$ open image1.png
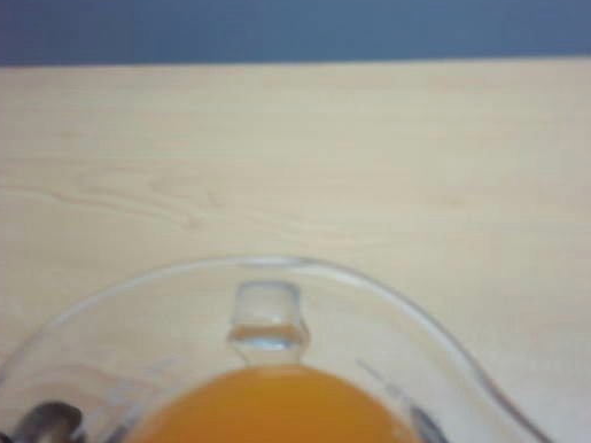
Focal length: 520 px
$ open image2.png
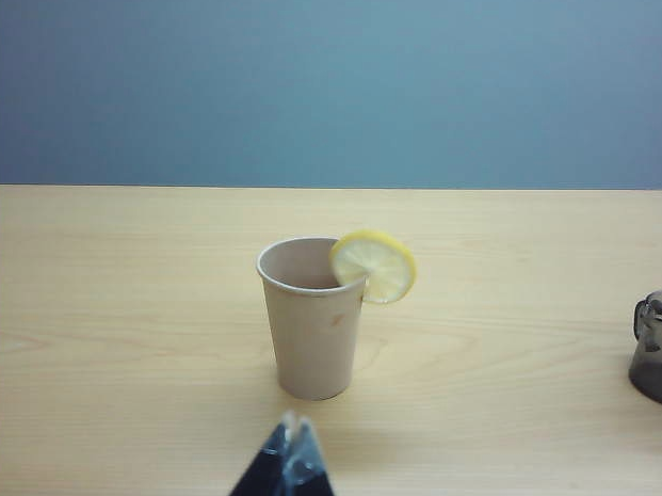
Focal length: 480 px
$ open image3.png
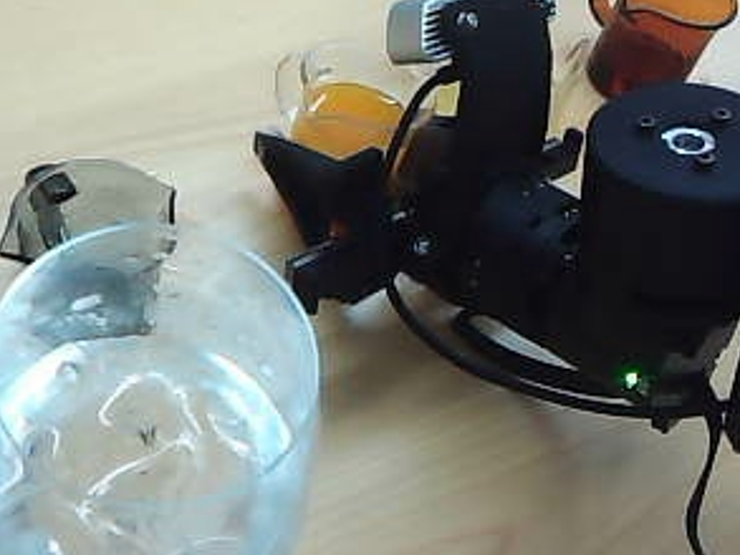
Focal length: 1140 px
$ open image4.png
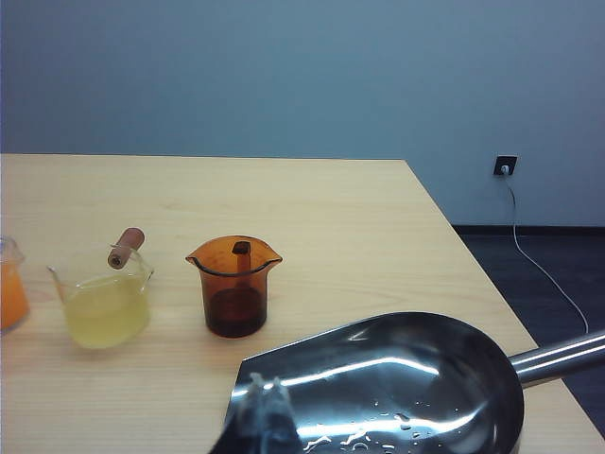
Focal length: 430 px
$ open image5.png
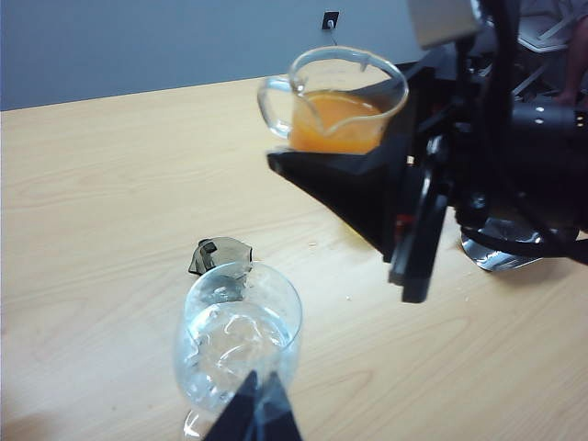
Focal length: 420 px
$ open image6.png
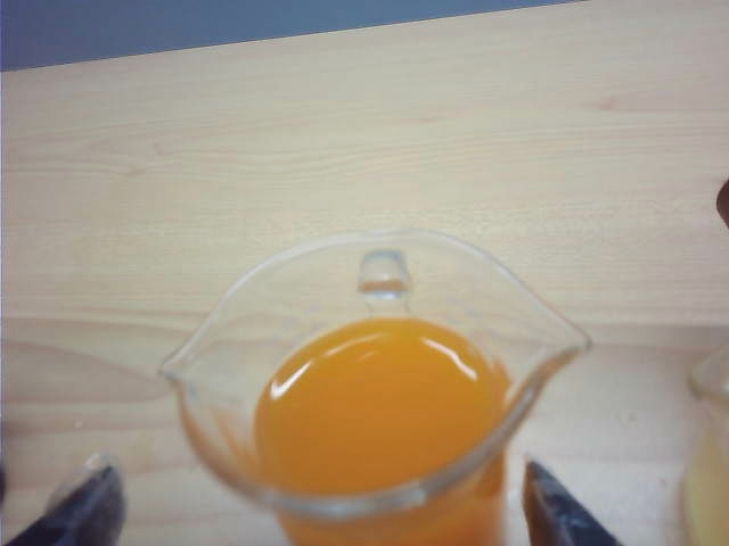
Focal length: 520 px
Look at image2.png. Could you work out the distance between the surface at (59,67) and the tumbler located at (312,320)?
Roughly 58.8 cm
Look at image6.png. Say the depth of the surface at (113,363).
Roughly 17.9 cm
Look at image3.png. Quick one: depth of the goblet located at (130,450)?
Roughly 23.4 cm
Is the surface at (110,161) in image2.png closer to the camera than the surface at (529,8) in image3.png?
No
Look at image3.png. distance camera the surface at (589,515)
Roughly 45.4 cm
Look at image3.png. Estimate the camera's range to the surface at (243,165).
Roughly 52.3 cm
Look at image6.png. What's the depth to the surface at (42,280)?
Roughly 22.5 cm
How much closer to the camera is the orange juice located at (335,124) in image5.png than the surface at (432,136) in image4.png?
172.5 cm
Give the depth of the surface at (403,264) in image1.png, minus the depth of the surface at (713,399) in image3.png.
-14.1 cm
